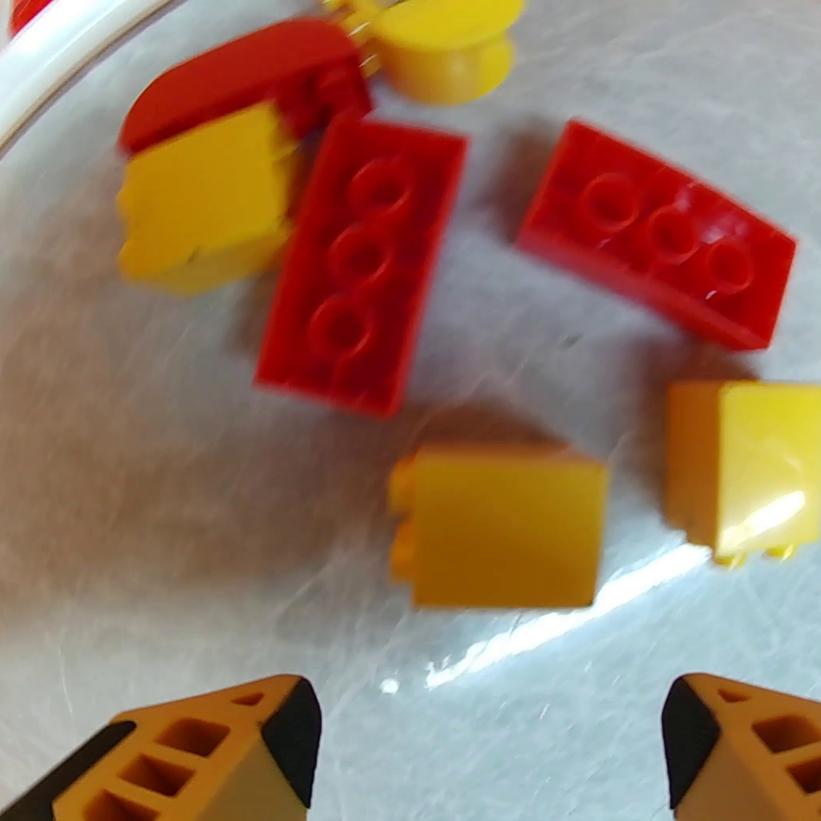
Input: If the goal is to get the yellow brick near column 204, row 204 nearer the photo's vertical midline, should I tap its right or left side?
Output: Left
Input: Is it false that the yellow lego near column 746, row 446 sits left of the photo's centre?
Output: Yes
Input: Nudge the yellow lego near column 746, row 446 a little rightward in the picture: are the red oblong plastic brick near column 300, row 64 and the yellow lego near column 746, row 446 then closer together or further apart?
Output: Further apart
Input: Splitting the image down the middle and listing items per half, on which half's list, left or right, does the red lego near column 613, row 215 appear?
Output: Right
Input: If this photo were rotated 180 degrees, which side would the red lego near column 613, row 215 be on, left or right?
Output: Left
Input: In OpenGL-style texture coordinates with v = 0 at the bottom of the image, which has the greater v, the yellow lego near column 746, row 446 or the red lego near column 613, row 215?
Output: The red lego
